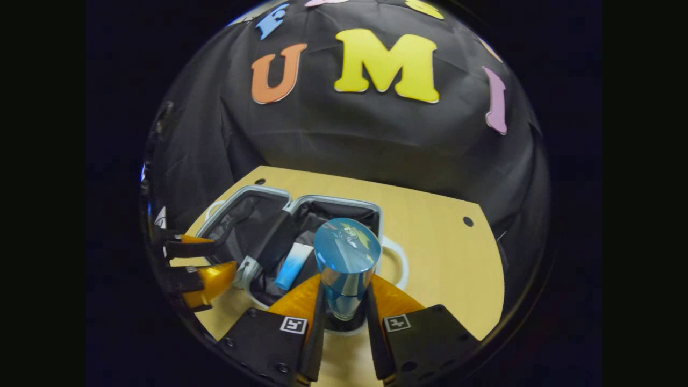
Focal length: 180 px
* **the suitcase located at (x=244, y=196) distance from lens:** 54.2 cm.
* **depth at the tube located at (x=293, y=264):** 32.8 cm.
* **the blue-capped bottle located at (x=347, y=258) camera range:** 7.7 cm.
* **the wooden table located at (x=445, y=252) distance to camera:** 37.5 cm.
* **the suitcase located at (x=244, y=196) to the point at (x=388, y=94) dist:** 66.1 cm.
